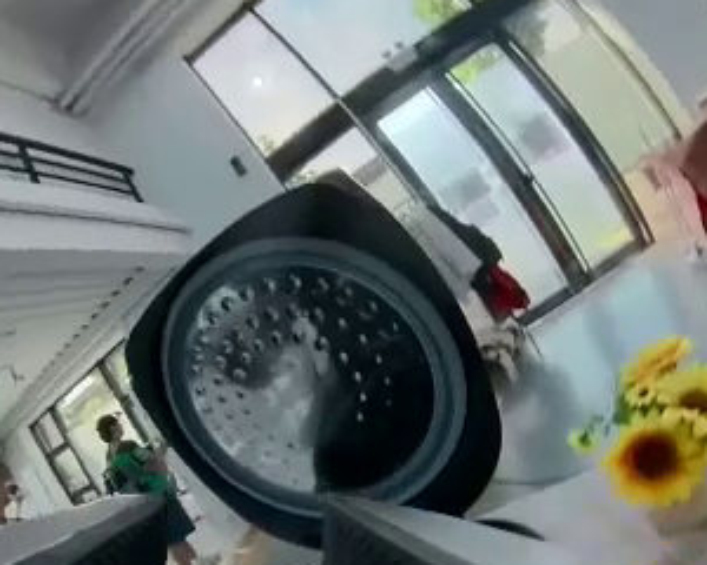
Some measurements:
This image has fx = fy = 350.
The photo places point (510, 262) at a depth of 3.2 meters.
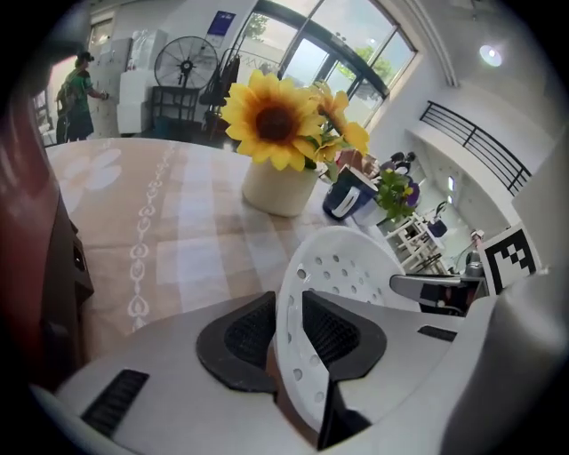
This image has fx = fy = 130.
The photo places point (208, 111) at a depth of 1.6 meters.
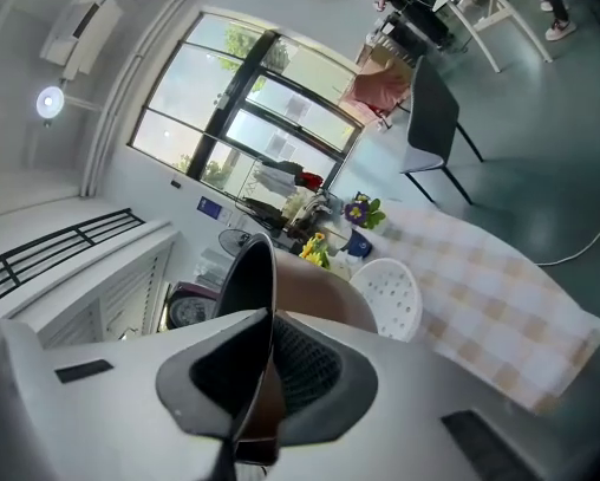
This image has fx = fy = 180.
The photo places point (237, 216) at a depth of 3.2 meters.
